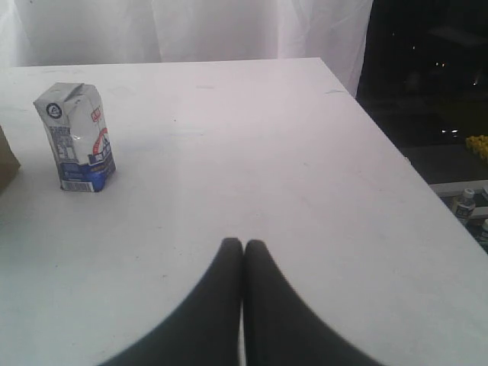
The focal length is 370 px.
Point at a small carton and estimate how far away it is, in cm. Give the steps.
Location: (70, 110)
Edges: (61, 83), (96, 191)
Span in the image = √((96 - 61)² + (191 - 83)²) = 114 px
Real span ≈ 11.2 cm
Distance = focal length · real span / span in the image = 370 · 11.2 / 114 = 36.4 cm
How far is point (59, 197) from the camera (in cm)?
39.3
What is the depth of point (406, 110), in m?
2.407
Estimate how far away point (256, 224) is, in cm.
35.5
